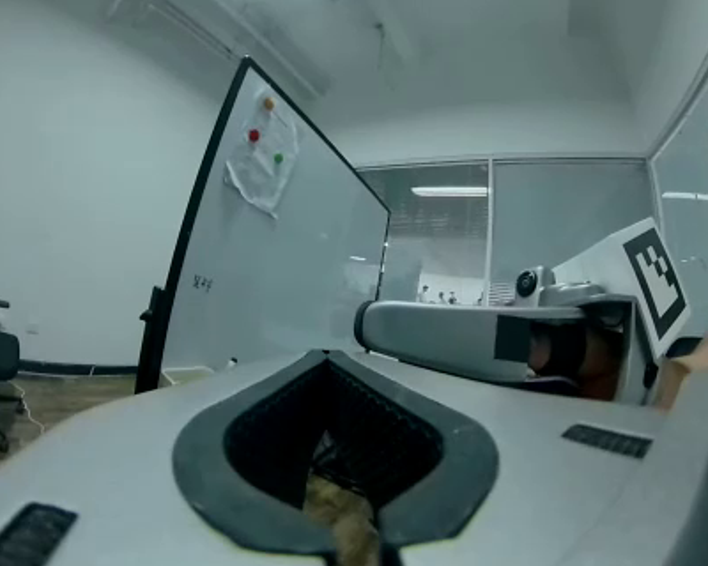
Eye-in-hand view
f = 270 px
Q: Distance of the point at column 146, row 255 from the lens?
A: From the lens, the point at column 146, row 255 is about 6.3 ft away.
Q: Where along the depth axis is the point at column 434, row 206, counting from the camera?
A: From where the picture was taken, the point at column 434, row 206 is about 6.8 ft away.
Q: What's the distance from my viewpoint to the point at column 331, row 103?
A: The point at column 331, row 103 sits 8.6 ft from the camera.
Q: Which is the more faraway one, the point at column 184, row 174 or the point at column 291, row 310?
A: Comparing the point at column 184, row 174 with the point at column 291, row 310, the object at greater depth is the point at column 184, row 174.
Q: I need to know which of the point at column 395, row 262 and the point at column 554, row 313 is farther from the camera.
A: Between the point at column 395, row 262 and the point at column 554, row 313, the object deeper in the scene is the point at column 395, row 262.
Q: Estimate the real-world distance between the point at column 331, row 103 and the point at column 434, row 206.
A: The vector from the point at column 331, row 103 to the point at column 434, row 206 has a length of 5.9 ft.
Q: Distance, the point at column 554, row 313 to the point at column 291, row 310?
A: The point at column 554, row 313 and the point at column 291, row 310 sit about 2.5 ft from each other.
